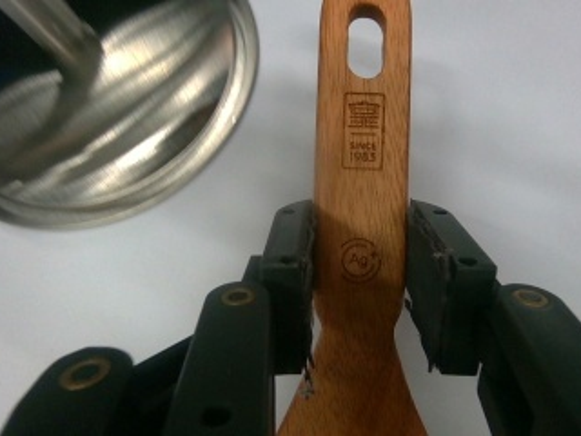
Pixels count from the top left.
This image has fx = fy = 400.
I want to know how far the surface at 549,204 is from the camera.
14.7 centimetres
Distance of the wooden spatula from the lens? If something is missing from the image, reply "NOT_FOUND".
9.9 centimetres
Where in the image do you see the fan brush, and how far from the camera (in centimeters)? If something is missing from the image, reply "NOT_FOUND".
NOT_FOUND
How much distance separates the camera from the surface at 275,246?
8.3 centimetres
